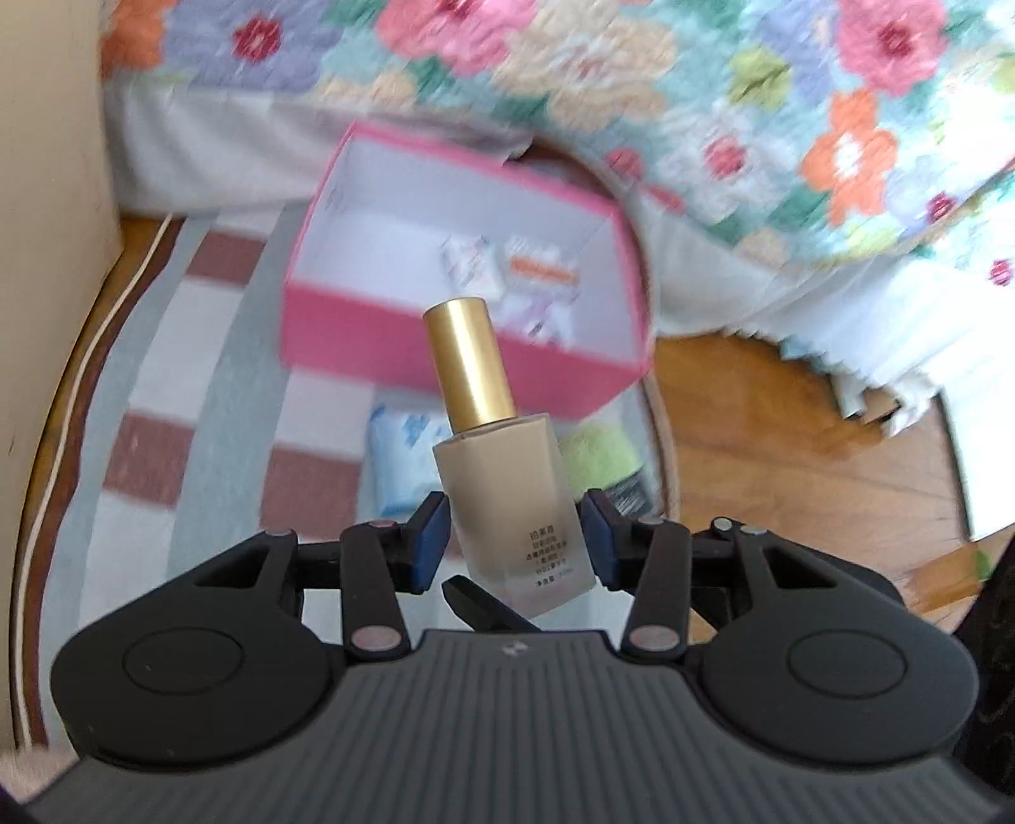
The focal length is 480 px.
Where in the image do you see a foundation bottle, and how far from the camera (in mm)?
x=507, y=501, 139 millimetres
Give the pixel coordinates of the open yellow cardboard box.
not found
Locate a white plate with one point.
not in view
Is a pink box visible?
yes
